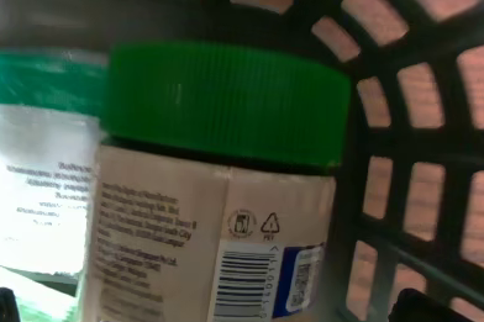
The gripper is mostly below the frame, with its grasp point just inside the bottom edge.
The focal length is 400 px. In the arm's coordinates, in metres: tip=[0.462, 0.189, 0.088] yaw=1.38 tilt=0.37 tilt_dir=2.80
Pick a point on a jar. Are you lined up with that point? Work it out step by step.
Jar: pixel (219, 230)
Where the gripper would land: (198, 310)
Gap right in the image ≈ 0.004 m
Gap up in the image ≈ 0.022 m
Image right, in the arm's axes = (cos(yaw), sin(yaw)) = (cos(1.38), sin(1.38)) = (0.190, 0.982)
Image up, in the arm's axes = (-sin(yaw), cos(yaw)) = (-0.982, 0.190)
Move = gap right * image right + gap up * image up = 0.004 * (0.190, 0.982) + 0.022 * (-0.982, 0.190) = (-0.021, 0.008) m
New position = tip + move = (0.462, 0.189) + (-0.021, 0.008) = (0.441, 0.197) m
Length of the move = sqrt((-0.021)^2 + 0.008^2) = 0.022 m
Lined up (within 0.02 m)? 0.022 >= 0.02, so no
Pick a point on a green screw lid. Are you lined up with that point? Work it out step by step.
Green screw lid: pixel (225, 101)
Where the gripper would land: (198, 310)
Gap right in the image ≈ 0.004 m
Gap up in the image ≈ 0.049 m
Image right, in the arm's axes = (cos(yaw), sin(yaw)) = (cos(1.38), sin(1.38)) = (0.190, 0.982)
Image up, in the arm's axes = (-sin(yaw), cos(yaw)) = (-0.982, 0.190)
Move = gap right * image right + gap up * image up = 0.004 * (0.190, 0.982) + 0.049 * (-0.982, 0.190) = (-0.047, 0.013) m
New position = tip + move = (0.462, 0.189) + (-0.047, 0.013) = (0.415, 0.202) m
Length of the move = sqrt((-0.047)^2 + 0.013^2) = 0.049 m
Lined up (within 0.02 m)? 0.049 >= 0.02, so no
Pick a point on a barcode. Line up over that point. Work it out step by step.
Barcode: pixel (230, 304)
Where the gripper would land: (198, 310)
Gap right in the image ≈ 0.006 m
Gap up in the image ≈ 0.006 m
Image right, in the arm's axes = (cos(yaw), sin(yaw)) = (cos(1.38), sin(1.38)) = (0.190, 0.982)
Image up, in the arm's axes = (-sin(yaw), cos(yaw)) = (-0.982, 0.190)
Move = gap right * image right + gap up * image up = 0.006 * (0.190, 0.982) + 0.006 * (-0.982, 0.190) = (-0.005, 0.007) m
New position = tip + move = (0.462, 0.189) + (-0.005, 0.007) = (0.457, 0.196) m
Length of the move = sqrt((-0.005)^2 + 0.007^2) = 0.009 m
Lined up before the move (within 0.02 m)? 0.009 < 0.02, so yes
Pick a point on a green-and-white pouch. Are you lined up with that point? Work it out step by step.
Green-and-white pouch: pixel (22, 180)
Where the gripper would land: (198, 310)
Gap right in the image ≈ -0.060 m
Gap up in the image ≈ 0.024 m
Image right, in the arm's axes = (cos(yaw), sin(yaw)) = (cos(1.38), sin(1.38)) = (0.190, 0.982)
Image up, in the arm's axes = (-sin(yaw), cos(yaw)) = (-0.982, 0.190)
Move = gap right * image right + gap up * image up = -0.060 * (0.190, 0.982) + 0.024 * (-0.982, 0.190) = (-0.035, -0.054) m
New position = tip + move = (0.462, 0.189) + (-0.035, -0.054) = (0.427, 0.135) m
Length of the move = sqrt((-0.035)^2 + (-0.054)^2) = 0.064 m
Lined up (within 0.02 m)? 0.064 >= 0.02, so no
